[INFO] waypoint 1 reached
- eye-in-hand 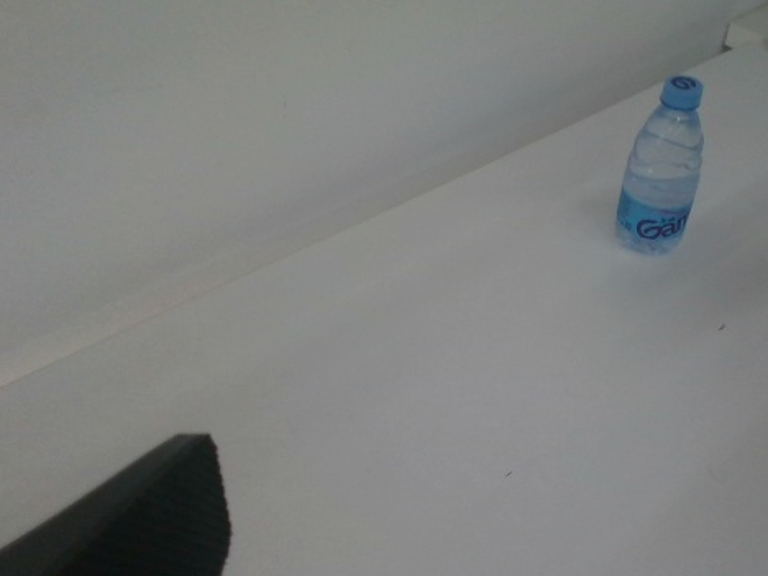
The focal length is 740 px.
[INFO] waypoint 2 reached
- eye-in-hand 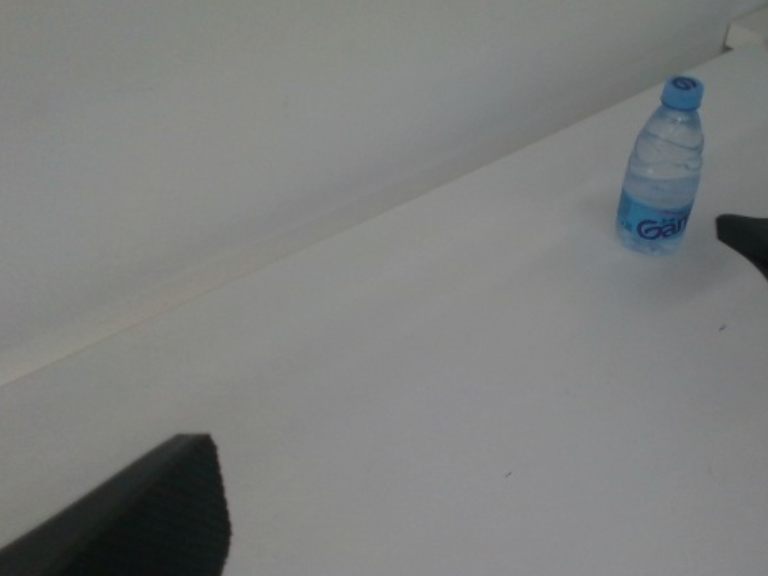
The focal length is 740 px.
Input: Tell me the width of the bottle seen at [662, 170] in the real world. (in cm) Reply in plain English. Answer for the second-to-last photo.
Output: The real width of the bottle seen at [662, 170] is roughly 6.2 centimetres.
